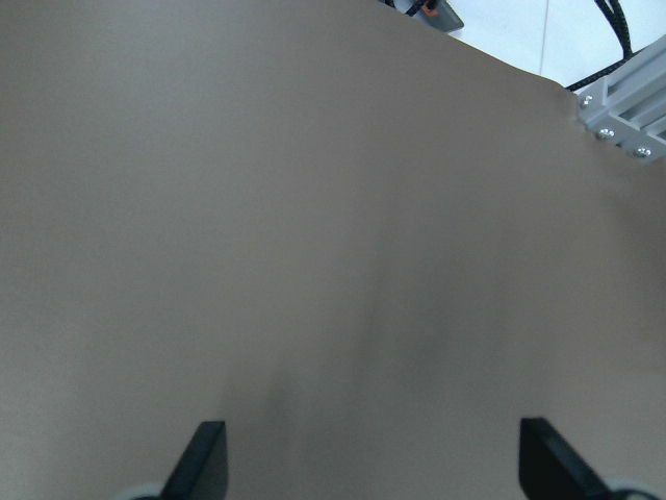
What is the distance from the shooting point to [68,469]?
177 millimetres

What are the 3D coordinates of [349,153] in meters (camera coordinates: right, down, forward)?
(0.009, -0.055, 0.268)

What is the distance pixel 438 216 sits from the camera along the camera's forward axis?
0.275 m

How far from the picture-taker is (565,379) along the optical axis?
263 millimetres

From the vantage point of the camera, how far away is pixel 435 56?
307 mm

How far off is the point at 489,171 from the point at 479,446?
159 mm

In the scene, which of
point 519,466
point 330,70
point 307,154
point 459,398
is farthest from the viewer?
point 330,70

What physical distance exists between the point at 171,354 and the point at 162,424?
0.091 ft

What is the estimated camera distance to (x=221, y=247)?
0.227 m

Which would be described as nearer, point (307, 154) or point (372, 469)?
point (372, 469)

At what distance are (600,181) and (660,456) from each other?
0.559ft

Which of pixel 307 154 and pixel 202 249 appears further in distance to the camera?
pixel 307 154

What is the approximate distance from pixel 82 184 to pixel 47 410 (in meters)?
0.097

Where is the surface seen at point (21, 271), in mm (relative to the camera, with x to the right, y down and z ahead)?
(-127, 8, 196)

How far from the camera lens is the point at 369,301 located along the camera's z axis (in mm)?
242

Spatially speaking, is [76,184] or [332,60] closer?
[76,184]

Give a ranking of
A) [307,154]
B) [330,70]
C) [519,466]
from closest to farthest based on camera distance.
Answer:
[519,466]
[307,154]
[330,70]

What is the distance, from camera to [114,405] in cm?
18.9

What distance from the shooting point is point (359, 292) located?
0.242 meters

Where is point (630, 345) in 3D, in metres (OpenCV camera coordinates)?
(0.177, 0.055, 0.288)

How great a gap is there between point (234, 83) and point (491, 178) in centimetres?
16.0

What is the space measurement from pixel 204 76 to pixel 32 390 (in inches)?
6.57

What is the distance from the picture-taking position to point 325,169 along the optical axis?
0.260 m
